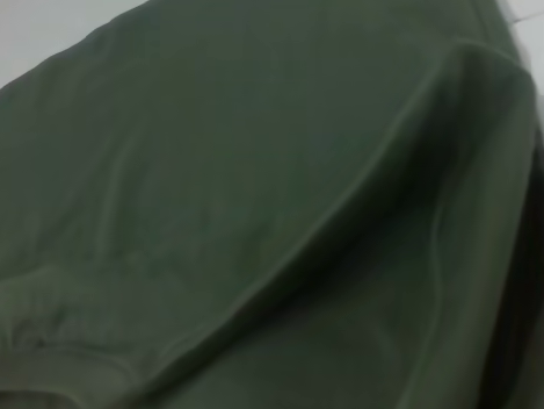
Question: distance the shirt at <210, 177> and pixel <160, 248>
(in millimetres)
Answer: That's roughly 46 mm.

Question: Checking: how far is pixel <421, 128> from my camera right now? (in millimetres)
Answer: Close to 303 mm.

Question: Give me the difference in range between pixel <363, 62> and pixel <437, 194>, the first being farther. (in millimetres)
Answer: The gap is 72 mm.

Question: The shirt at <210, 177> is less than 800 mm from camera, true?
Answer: yes

